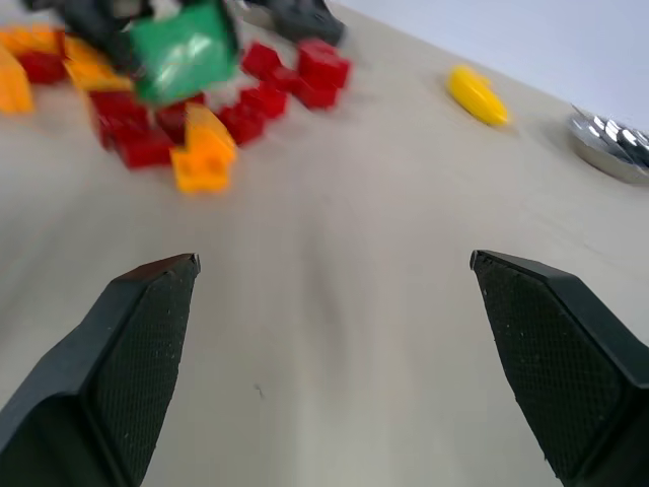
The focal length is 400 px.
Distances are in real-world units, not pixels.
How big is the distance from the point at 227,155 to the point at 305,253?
0.095m

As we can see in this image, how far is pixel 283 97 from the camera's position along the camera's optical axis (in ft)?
1.142

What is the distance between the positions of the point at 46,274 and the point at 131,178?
0.085 m

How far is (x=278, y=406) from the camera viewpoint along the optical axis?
16.1cm

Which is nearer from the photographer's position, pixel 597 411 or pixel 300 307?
pixel 597 411

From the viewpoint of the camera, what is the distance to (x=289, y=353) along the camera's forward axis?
0.181m

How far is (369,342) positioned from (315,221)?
0.300ft

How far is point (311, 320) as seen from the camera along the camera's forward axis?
19.8 cm

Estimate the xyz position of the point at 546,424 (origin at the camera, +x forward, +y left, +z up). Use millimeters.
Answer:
(73, -41, -34)

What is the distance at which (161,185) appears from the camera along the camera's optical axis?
0.251 meters

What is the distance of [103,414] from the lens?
0.058 m

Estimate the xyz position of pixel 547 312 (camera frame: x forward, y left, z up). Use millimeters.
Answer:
(72, -41, -13)

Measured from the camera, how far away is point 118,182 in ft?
0.801

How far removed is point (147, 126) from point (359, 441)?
0.750 ft

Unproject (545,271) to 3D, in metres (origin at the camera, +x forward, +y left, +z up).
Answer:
(0.079, -0.044, -0.006)

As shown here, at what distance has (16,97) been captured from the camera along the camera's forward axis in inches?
10.60

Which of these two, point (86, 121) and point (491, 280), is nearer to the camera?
point (491, 280)

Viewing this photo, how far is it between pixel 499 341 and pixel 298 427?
96mm

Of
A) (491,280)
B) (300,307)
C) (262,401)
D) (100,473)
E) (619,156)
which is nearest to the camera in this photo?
(100,473)

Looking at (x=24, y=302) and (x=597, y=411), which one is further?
(x=24, y=302)

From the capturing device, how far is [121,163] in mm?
258

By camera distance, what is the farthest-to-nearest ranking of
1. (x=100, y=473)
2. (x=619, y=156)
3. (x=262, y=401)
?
(x=619, y=156) > (x=262, y=401) > (x=100, y=473)

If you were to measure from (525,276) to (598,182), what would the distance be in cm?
41.1
